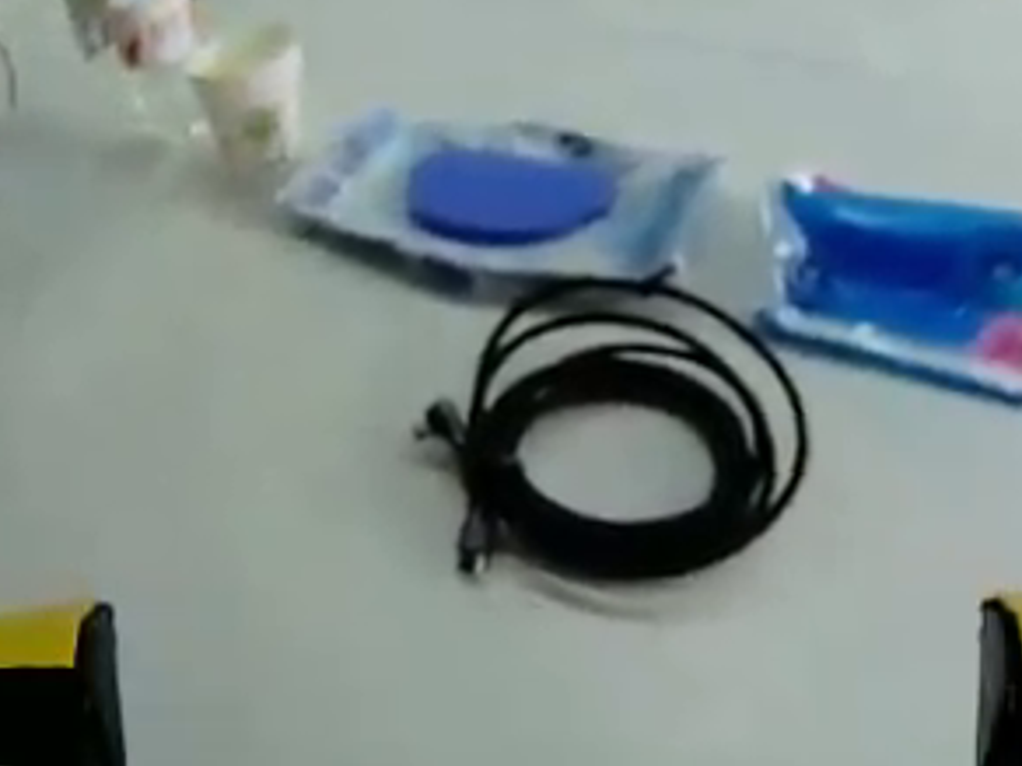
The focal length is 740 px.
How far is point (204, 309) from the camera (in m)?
0.331
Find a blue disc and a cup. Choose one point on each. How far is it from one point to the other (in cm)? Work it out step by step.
Blue disc: pixel (477, 197), depth ~ 36.1 cm
Cup: pixel (243, 78), depth ~ 37.4 cm
Offset across the image ~ 15.1 cm
Depth offset = 37.4 - 36.1 = 1.3 cm
Straight-line distance = sqrt(offset across the image**2 + depth offset**2) = sqrt(15.1**2 + 1.3**2) = 15.2 cm
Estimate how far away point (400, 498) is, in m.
0.247
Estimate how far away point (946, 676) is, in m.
0.178
